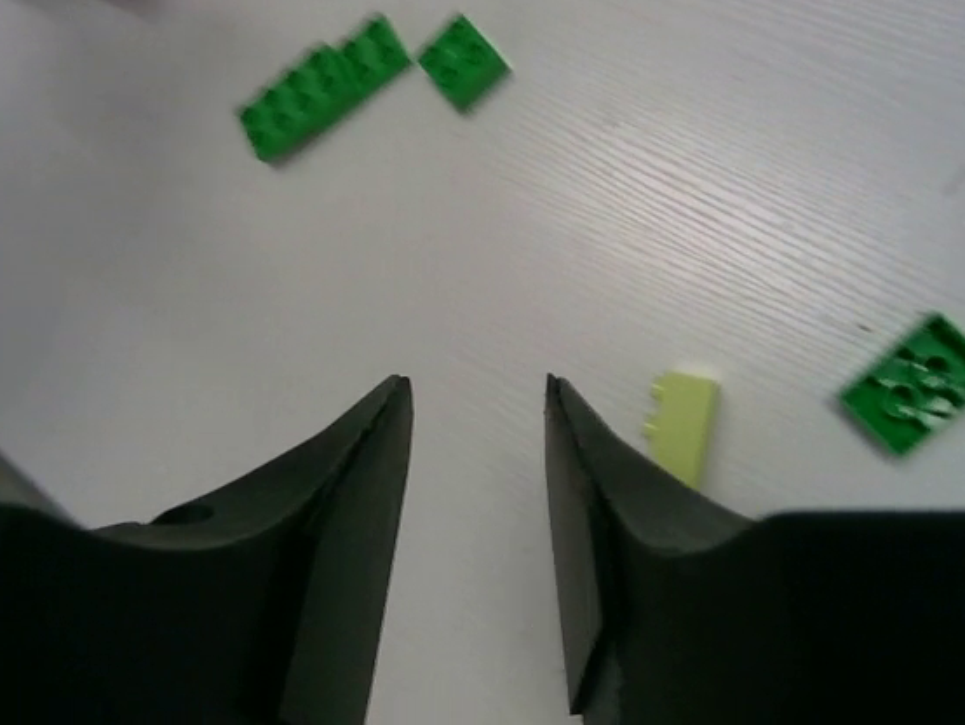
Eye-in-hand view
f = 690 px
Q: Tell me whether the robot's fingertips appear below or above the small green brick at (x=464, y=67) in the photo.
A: Below.
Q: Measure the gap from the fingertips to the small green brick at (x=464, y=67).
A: 21.9 cm.
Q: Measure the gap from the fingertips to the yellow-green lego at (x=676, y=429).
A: 14.0 cm.
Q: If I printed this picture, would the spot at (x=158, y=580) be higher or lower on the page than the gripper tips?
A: Lower.
